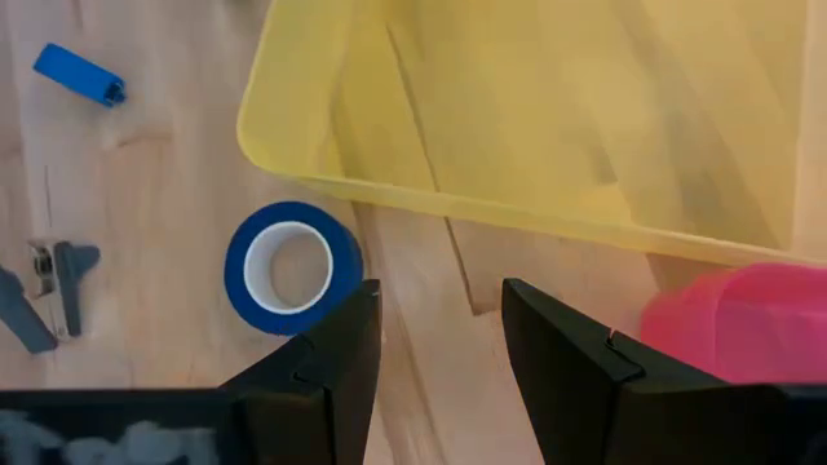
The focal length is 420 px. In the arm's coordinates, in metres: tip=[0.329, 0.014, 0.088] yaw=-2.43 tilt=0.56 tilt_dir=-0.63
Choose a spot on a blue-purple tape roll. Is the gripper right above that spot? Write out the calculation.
Blue-purple tape roll: pixel (291, 264)
Going straight down, the gripper lands at: (462, 306)
Offset right in the image ≈ -0.087 m
Offset up in the image ≈ 0.021 m
Image right, in the arm's axes = (cos(yaw), sin(yaw)) = (cos(-2.43), sin(-2.43)) = (-0.757, -0.653)
Image up, in the arm's axes = (-sin(yaw), cos(yaw)) = (0.653, -0.757)
Move = offset right × image right + offset up × image up = -0.087 × (-0.757, -0.653) + 0.021 × (0.653, -0.757) = (0.080, 0.041) m
Target = tip + move = (0.329, 0.014) + (0.080, 0.041) = (0.409, 0.055) m
Distance to move = √(0.080² + 0.041²) = 0.090 m
Lined up (within 0.02 m)? 0.090 ≥ 0.02, so no
